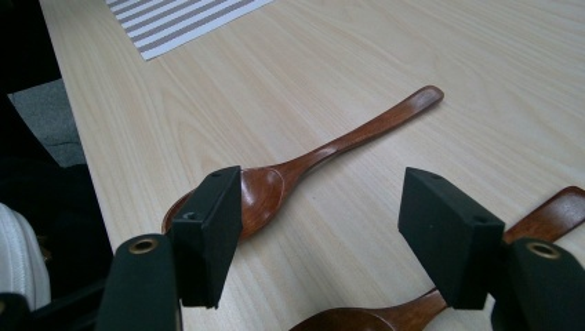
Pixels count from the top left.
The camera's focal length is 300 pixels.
Of the spot at (100, 69) and the spot at (370, 202), the more remote from the camera is the spot at (100, 69).
Measured point to point, the spot at (146, 55) and the spot at (100, 69) are 0.04 metres apart.
Seen from the camera, the spot at (341, 195) lies at a depth of 0.17 metres.
The z-distance from the camera to the spot at (250, 133) is 0.20 metres.
Looking through the camera, the spot at (399, 111) is about 0.19 metres away.
Comparing how far the spot at (146, 55) and the spot at (218, 210) are from the camera, the nearer is the spot at (218, 210).
